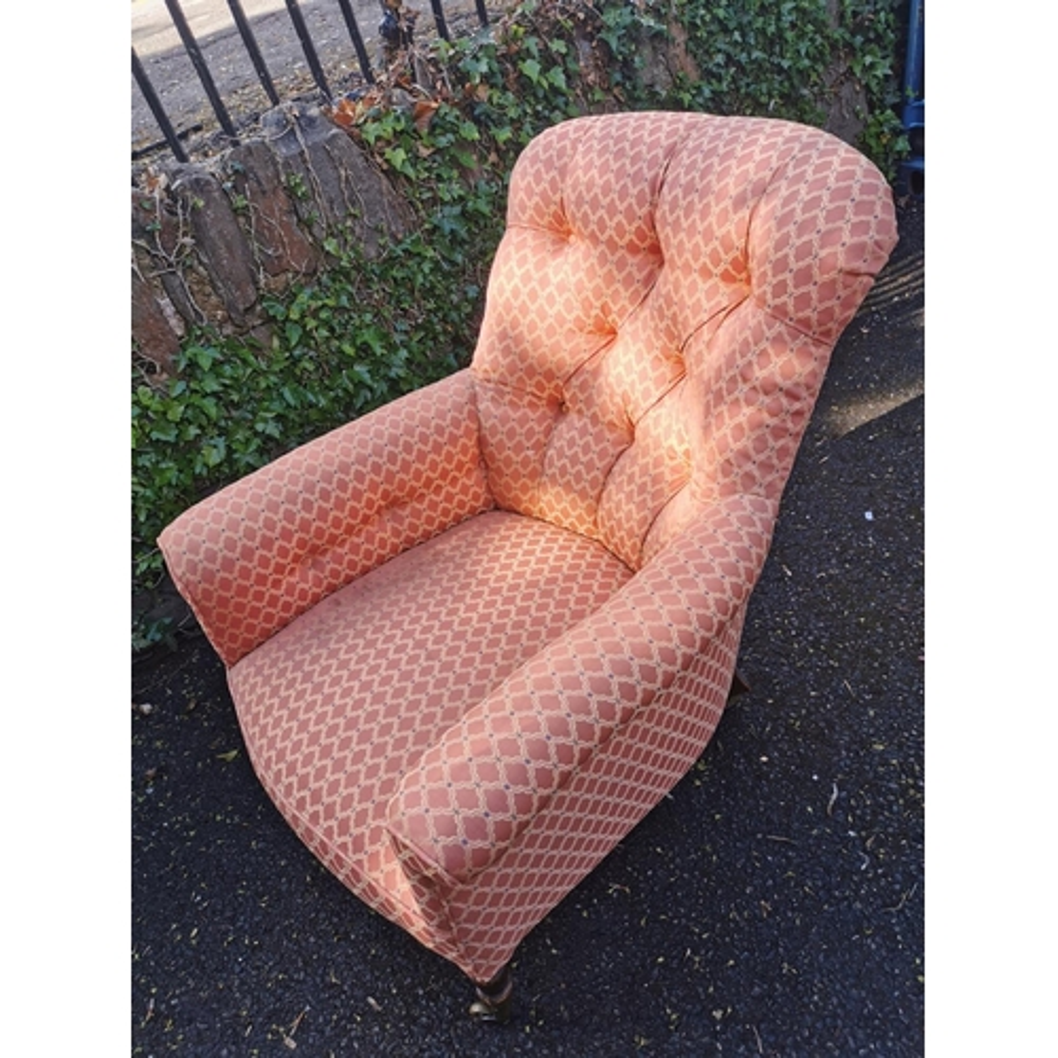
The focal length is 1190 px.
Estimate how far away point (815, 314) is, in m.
1.18
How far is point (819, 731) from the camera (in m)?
1.56
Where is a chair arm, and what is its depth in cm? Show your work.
Pixel: (574, 695)
Endpoints: (405, 855), (773, 508)
Apparent size = sqrt((773 - 405)^2 + (855 - 508)^2) = 506 px
Real size ≈ 46.5 cm
Distance from the camera = focal length * real size / apparent size = 1190 * 46.5 / 506 = 109.4 cm
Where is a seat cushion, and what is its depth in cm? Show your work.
Pixel: (403, 680)
Endpoints: (284, 815), (546, 523)
Apparent size = sqrt((546 - 284)^2 + (815 - 523)^2) = 392 px
Real size ≈ 44.1 cm
Distance from the camera = focal length * real size / apparent size = 1190 * 44.1 / 392 = 133.9 cm
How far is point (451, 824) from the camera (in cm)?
103.9
